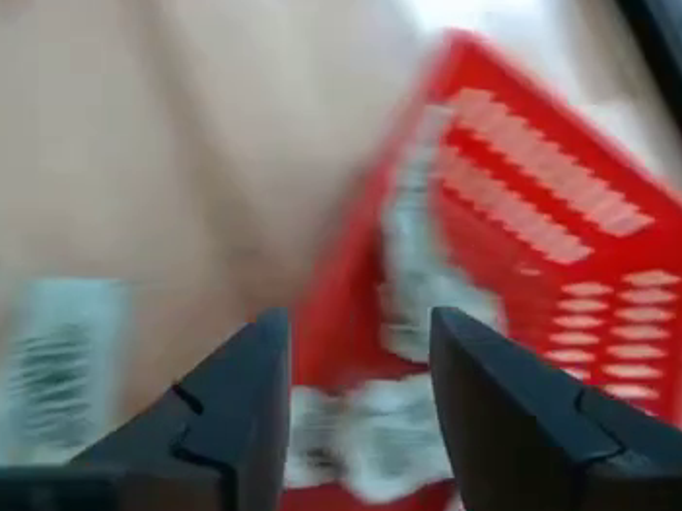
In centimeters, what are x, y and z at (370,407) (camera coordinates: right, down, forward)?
(0.8, 4.2, 17.9)

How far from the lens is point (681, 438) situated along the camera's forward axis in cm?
6.6

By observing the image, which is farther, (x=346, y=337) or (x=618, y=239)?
(x=618, y=239)

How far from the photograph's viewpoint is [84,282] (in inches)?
6.59

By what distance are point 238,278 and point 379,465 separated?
6.8 cm

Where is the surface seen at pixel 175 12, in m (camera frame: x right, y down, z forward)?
(-0.056, -0.082, 0.209)

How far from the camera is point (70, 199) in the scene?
177 mm

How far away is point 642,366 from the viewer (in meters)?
0.198

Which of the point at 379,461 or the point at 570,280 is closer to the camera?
the point at 379,461

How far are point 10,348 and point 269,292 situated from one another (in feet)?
0.242

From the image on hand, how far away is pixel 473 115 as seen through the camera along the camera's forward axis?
20.3 centimetres

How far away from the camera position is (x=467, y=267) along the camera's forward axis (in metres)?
0.228

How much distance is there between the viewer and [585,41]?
0.989 ft

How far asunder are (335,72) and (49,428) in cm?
15.1

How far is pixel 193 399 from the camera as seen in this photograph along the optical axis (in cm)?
7.2

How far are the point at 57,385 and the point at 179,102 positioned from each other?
95 mm

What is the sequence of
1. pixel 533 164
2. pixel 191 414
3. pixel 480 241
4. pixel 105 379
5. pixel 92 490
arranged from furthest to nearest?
pixel 480 241 > pixel 533 164 > pixel 105 379 > pixel 191 414 > pixel 92 490

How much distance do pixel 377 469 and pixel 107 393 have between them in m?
0.075

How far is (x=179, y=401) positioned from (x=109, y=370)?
4.09 inches

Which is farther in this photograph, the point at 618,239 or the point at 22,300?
the point at 618,239

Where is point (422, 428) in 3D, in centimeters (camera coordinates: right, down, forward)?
(2.3, 4.9, 18.4)

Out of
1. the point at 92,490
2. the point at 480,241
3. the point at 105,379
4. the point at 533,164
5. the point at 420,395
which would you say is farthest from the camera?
the point at 480,241

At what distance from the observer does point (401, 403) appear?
0.187 meters
